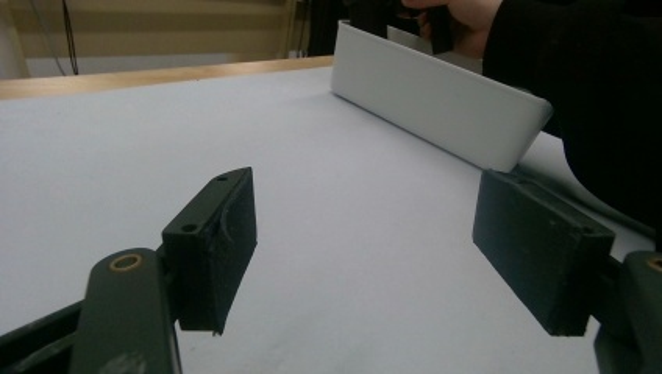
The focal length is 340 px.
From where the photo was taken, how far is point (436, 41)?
406 millimetres

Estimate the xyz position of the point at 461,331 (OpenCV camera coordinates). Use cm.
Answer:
(7.9, 8.7, 20.3)

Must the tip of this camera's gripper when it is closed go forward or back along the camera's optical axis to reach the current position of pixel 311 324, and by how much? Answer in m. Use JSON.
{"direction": "forward", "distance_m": 0.075}

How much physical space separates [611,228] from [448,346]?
10.43 inches

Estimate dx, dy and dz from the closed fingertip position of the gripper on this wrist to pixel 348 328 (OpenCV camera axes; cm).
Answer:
(0.0, 7.7, 7.9)

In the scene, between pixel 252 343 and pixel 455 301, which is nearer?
pixel 252 343

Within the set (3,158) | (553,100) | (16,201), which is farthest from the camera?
(553,100)

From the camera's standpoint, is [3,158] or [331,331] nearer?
[331,331]

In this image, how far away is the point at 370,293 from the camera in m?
0.213

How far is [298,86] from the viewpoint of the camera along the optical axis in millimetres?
488

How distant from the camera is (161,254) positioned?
2.77 inches

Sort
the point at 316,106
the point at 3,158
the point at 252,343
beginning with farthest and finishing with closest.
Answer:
the point at 316,106 > the point at 3,158 > the point at 252,343

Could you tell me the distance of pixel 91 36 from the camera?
1.233m

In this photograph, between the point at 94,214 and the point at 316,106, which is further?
the point at 316,106

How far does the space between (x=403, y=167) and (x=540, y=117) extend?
14.3cm

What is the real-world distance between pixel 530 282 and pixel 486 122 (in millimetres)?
314

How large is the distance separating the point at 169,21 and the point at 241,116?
1.310 meters

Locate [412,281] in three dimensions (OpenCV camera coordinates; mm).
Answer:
(55, 64, 228)

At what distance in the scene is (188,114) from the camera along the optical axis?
1.158 feet

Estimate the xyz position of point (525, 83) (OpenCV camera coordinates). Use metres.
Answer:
(0.197, -0.106, 0.341)

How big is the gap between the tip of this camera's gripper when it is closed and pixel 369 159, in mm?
246

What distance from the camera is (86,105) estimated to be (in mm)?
327

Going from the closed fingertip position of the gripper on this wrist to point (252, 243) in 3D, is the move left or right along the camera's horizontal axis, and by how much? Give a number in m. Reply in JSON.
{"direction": "left", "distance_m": 0.032}

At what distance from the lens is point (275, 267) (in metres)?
0.215

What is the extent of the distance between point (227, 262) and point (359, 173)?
25.7cm

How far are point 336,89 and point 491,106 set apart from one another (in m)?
0.208

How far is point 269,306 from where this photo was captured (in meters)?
0.191
